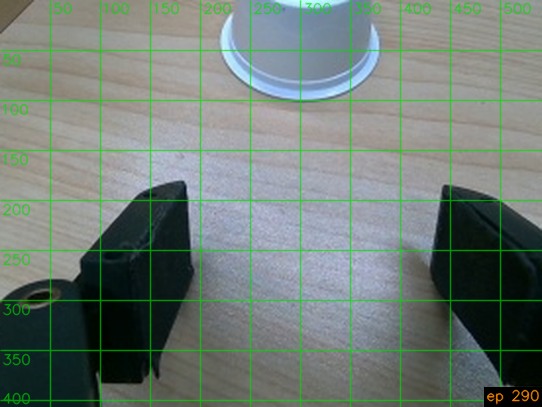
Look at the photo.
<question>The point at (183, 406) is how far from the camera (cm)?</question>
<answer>9.2 cm</answer>
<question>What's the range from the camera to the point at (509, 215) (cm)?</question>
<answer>7.6 cm</answer>
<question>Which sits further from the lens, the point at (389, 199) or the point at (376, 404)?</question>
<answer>The point at (389, 199)</answer>
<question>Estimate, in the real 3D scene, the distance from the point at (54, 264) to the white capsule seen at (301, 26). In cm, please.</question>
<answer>9.0 cm</answer>
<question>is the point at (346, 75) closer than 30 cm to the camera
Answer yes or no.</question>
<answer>Yes</answer>
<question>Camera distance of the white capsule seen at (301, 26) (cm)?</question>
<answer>11.7 cm</answer>
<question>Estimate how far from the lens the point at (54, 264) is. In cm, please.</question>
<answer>10.7 cm</answer>
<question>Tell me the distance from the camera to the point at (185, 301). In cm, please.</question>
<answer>10.3 cm</answer>
